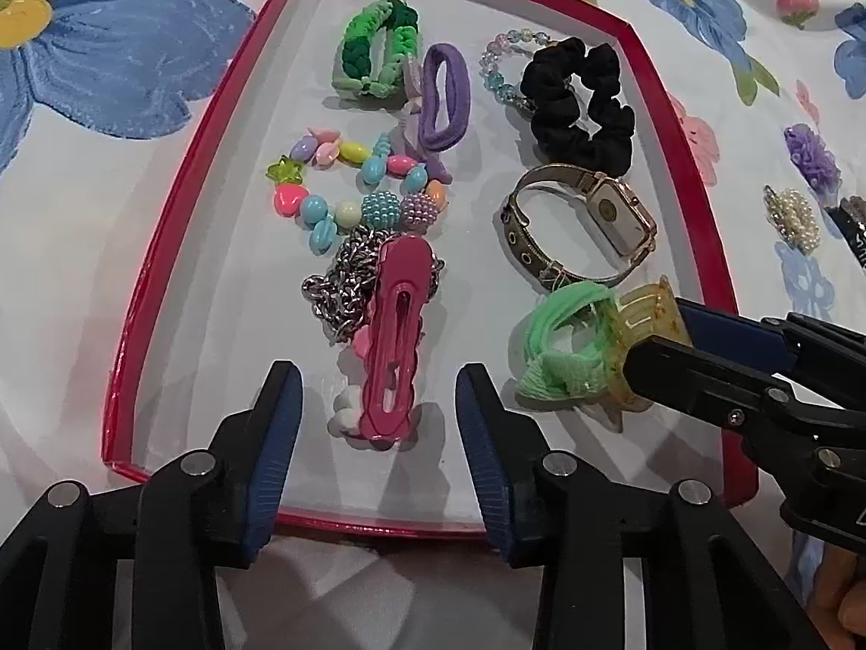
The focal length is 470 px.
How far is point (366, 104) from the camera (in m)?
0.187
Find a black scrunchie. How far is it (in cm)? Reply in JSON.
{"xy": [549, 74], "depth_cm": 19.7}
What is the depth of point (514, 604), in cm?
10.6
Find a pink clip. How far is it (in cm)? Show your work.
Pixel: (406, 262)
Edges: (382, 442), (409, 235)
Span in pixels = sqrt((409 - 382)**2 + (442 - 235)**2) = 209 px
True span ~ 5.9 cm
Depth = focal length * true span / span in pixels = 470 * 5.9 / 209 = 13.3 cm
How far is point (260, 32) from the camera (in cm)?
17.0
